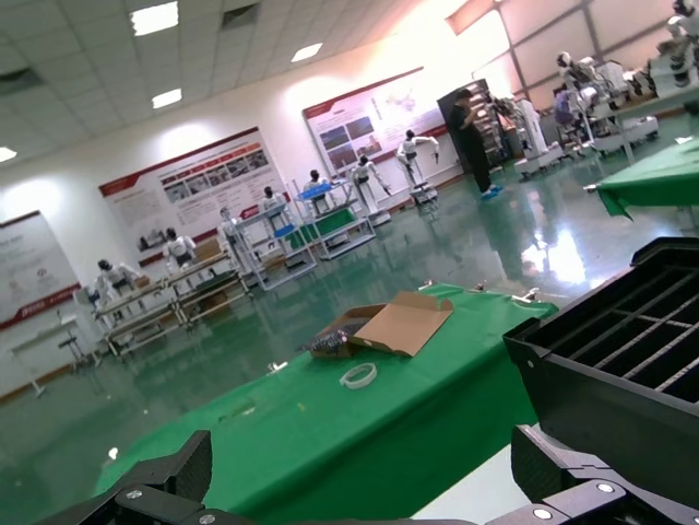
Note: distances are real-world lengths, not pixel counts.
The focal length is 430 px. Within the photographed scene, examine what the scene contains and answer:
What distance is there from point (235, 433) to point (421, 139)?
7.550 m

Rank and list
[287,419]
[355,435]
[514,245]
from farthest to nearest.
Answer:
[514,245], [287,419], [355,435]

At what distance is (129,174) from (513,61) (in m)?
7.384

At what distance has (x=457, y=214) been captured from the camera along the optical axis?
6065mm

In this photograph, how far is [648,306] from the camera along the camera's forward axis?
1.897 feet

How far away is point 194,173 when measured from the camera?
7513mm

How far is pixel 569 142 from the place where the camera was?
656.8 cm

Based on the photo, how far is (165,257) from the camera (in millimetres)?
6928

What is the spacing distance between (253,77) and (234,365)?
538.4 cm

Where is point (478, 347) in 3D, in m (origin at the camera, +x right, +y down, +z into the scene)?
(0.300, 0.196, 0.969)

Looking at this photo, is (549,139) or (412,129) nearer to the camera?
(549,139)

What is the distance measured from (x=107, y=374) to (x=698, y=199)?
6417 millimetres

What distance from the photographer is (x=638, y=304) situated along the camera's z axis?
614 millimetres

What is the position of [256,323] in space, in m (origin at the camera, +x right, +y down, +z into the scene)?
(-1.084, 0.751, 5.144)

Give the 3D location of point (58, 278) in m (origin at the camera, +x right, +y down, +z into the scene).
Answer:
(-4.616, 0.286, 6.798)

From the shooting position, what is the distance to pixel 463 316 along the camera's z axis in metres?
1.146

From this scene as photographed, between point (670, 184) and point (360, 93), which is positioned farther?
point (360, 93)

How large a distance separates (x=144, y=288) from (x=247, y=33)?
12.879 ft

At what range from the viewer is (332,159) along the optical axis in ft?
26.898

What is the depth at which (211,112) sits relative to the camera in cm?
751.1

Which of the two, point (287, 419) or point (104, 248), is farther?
point (104, 248)

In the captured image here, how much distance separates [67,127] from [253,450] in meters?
6.906

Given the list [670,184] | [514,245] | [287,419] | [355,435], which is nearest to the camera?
[355,435]
